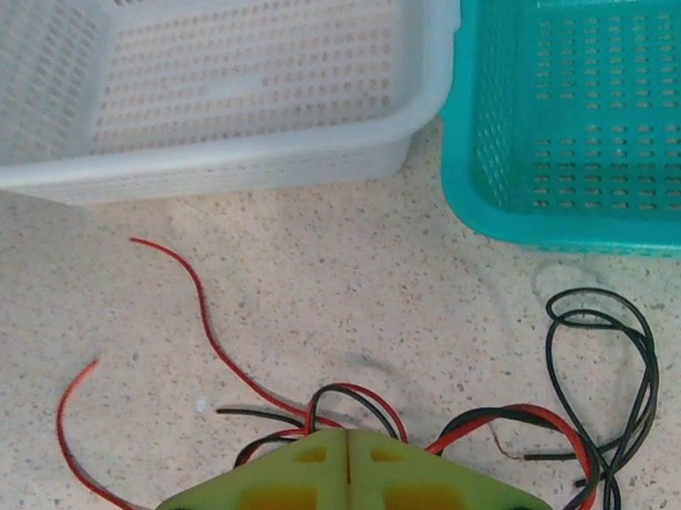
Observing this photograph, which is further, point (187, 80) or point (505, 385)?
point (187, 80)

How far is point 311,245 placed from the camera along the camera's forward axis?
348 mm

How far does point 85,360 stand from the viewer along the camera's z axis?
14.11 inches

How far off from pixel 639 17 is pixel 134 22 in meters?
0.416

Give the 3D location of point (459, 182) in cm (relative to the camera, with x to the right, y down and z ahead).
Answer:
(5.3, -3.2, 22.2)

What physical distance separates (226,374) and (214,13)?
1.029ft

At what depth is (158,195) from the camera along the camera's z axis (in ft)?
1.226

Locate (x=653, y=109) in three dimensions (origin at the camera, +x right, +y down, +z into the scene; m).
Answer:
(0.200, -0.093, 0.320)

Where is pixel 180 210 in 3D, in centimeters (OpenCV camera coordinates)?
(-12.3, -3.4, 38.5)

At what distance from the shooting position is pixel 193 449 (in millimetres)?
317

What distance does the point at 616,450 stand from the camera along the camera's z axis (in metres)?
0.258

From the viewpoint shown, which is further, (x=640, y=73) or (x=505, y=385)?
(x=640, y=73)

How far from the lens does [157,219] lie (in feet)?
1.272

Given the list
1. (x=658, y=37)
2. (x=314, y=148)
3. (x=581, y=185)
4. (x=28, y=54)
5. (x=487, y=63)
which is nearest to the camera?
(x=314, y=148)

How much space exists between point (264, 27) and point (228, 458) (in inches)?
13.21

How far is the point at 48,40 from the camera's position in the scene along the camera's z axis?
41.3cm

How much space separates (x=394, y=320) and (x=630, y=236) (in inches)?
5.97

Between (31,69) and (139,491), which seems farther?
(31,69)

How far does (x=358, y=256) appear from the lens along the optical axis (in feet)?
1.104

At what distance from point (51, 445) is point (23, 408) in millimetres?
39

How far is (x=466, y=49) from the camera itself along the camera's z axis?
24.6 centimetres

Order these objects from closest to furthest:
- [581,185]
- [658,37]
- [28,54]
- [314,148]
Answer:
[314,148]
[581,185]
[658,37]
[28,54]

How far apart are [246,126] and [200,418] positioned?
21.6cm
